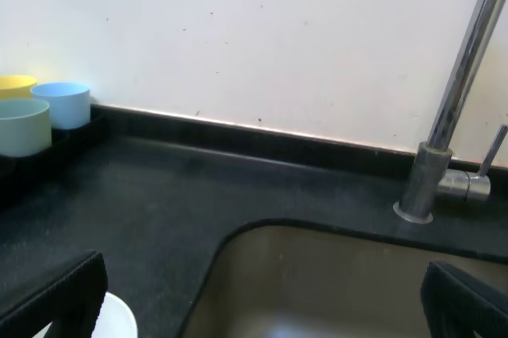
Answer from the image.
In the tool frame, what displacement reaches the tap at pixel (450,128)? right 19.9 cm / down 6.7 cm / forward 26.8 cm
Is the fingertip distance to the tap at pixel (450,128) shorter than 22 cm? nope
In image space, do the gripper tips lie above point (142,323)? yep
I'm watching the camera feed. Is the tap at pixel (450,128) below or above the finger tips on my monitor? above
